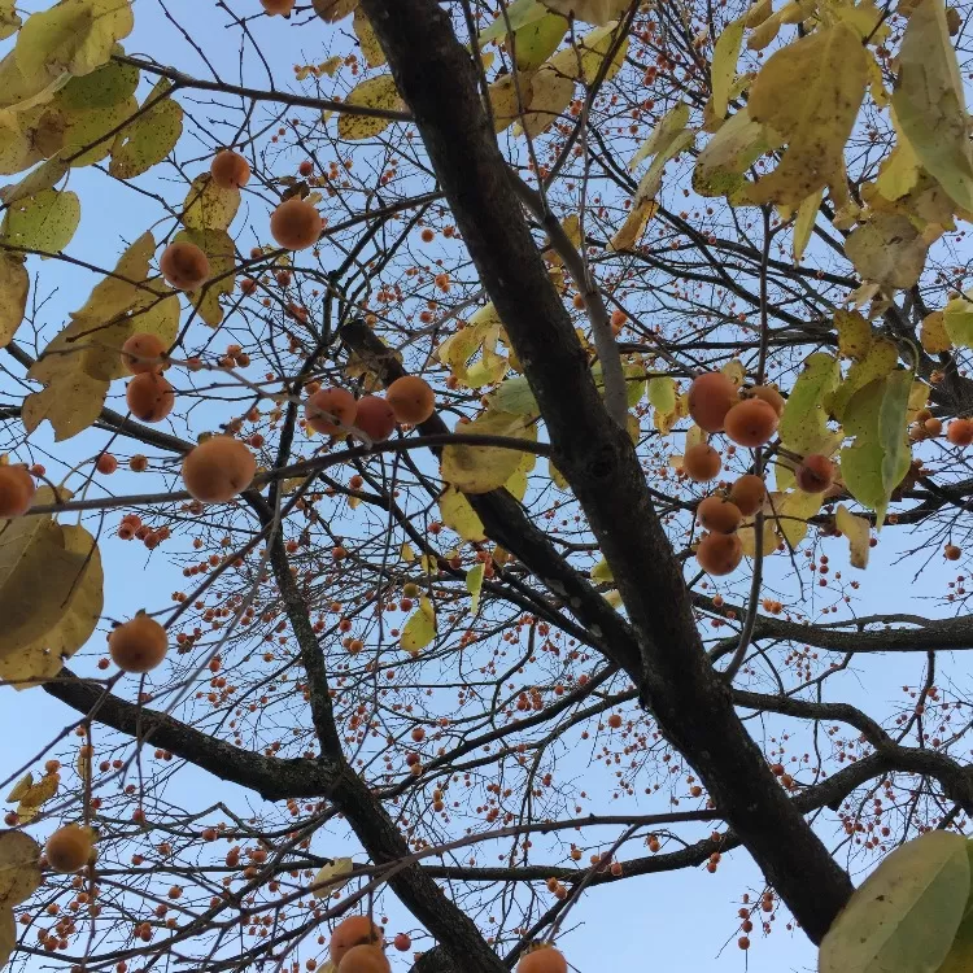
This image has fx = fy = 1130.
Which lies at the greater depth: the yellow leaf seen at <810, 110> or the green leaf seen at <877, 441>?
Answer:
The green leaf
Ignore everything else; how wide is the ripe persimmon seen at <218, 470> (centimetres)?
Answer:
2.9 cm
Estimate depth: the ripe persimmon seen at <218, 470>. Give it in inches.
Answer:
17.5 in
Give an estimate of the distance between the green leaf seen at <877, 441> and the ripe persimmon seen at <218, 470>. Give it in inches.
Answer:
11.9 in
